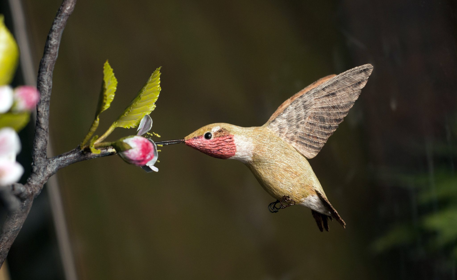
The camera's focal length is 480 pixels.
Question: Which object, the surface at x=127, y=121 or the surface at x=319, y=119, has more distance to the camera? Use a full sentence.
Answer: Comparing the surface at x=127, y=121 with the surface at x=319, y=119, the object at greater depth is the surface at x=319, y=119.

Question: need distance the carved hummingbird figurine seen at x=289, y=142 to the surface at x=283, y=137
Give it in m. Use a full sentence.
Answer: The Euclidean distance from the carved hummingbird figurine seen at x=289, y=142 to the surface at x=283, y=137 measures 0.004 meters.

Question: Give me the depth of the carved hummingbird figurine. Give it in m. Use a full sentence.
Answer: Looking through the camera, the carved hummingbird figurine is about 0.247 meters away.

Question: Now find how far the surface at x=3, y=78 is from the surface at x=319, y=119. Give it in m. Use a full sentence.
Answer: Going straight from the surface at x=319, y=119 to the surface at x=3, y=78 covers 0.151 meters.

